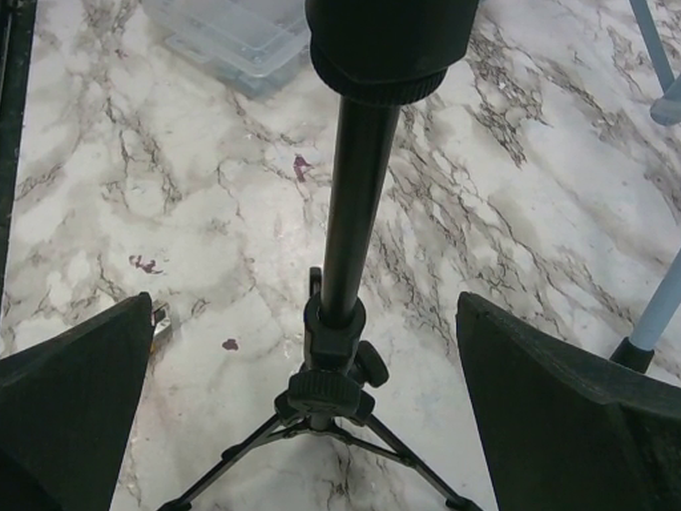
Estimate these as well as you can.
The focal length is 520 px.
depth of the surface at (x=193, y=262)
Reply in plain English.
From the lens, the surface at (x=193, y=262) is about 34.7 centimeters away.

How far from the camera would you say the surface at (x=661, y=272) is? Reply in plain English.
In camera coordinates, the surface at (x=661, y=272) has a depth of 37.0 centimeters.

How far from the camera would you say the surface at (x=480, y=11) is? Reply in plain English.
From the viewpoint of this photo, the surface at (x=480, y=11) is 50.8 centimeters away.

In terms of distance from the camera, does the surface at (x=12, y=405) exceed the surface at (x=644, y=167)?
No.

